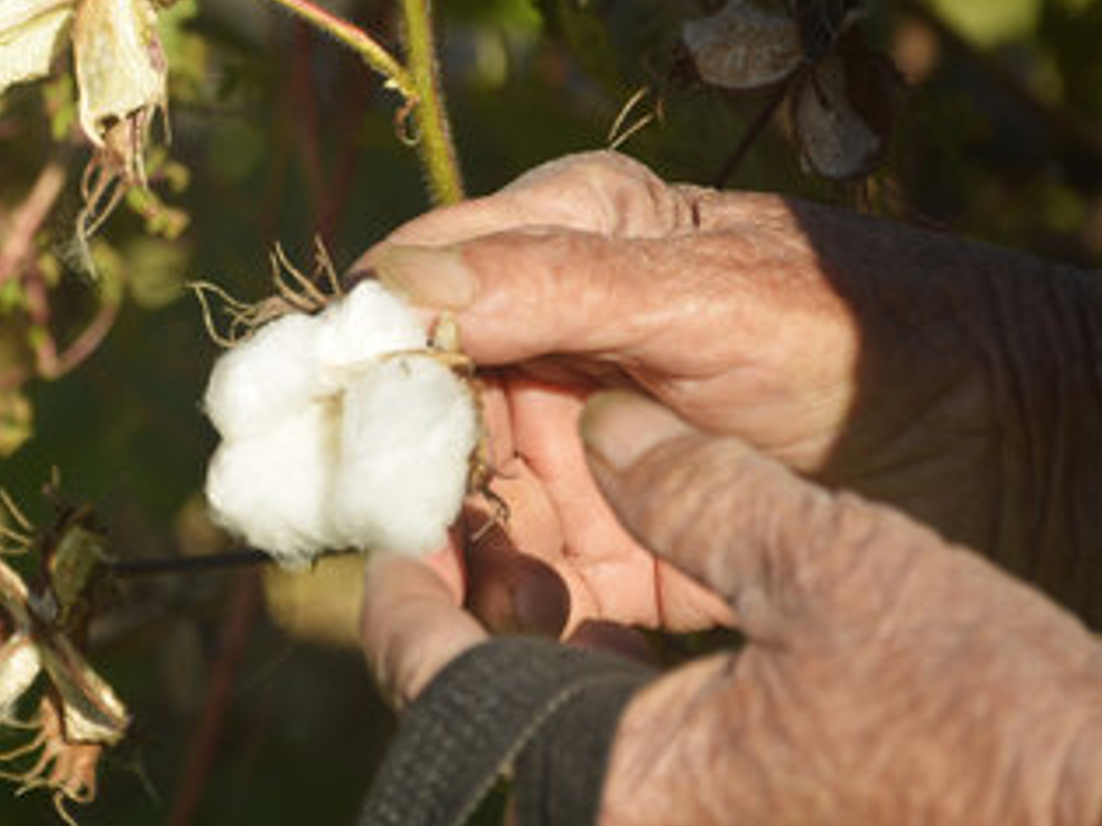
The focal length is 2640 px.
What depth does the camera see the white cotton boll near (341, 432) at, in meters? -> 0.490 meters.
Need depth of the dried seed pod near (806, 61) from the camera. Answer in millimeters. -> 568 millimeters.
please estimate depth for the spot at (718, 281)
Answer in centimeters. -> 53.2 centimeters.
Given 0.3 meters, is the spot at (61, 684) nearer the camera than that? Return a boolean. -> False
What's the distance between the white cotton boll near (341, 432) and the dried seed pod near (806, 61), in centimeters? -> 15.0 centimeters.
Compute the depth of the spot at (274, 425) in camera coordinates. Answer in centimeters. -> 49.4 centimeters.
